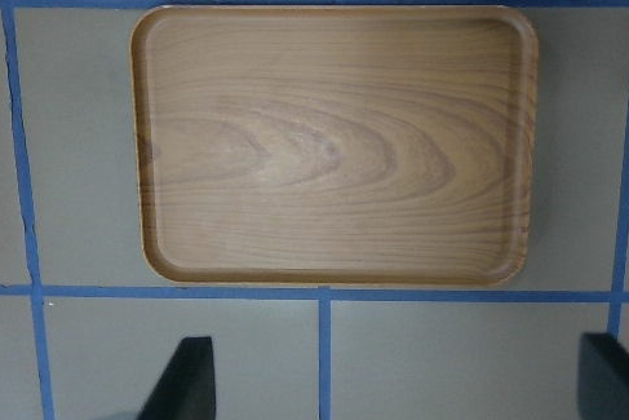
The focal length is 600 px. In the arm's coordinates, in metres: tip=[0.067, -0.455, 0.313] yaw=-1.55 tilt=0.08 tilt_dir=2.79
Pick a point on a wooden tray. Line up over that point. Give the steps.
Wooden tray: at (337, 145)
Going straight down, the gripper lands at: (373, 136)
Offset right in the image ~ -0.028 m
Offset up in the image ~ -0.007 m
Image right, in the arm's axes = (cos(yaw), sin(yaw)) = (cos(-1.55), sin(-1.55)) = (0.021, -1.000)
Image up, in the arm's axes = (-sin(yaw), cos(yaw)) = (1.000, 0.021)
Move = offset right * image right + offset up * image up = -0.028 * (0.021, -1.000) + (-0.007) * (1.000, 0.021) = (-0.008, 0.028) m
Target = tip + move = (0.067, -0.455) + (-0.008, 0.028) = (0.059, -0.427) m
Distance to move = sqrt((-0.008)**2 + 0.028**2) = 0.029 m
Lined up already (within 0.02 m)? 0.029 >= 0.02, so no
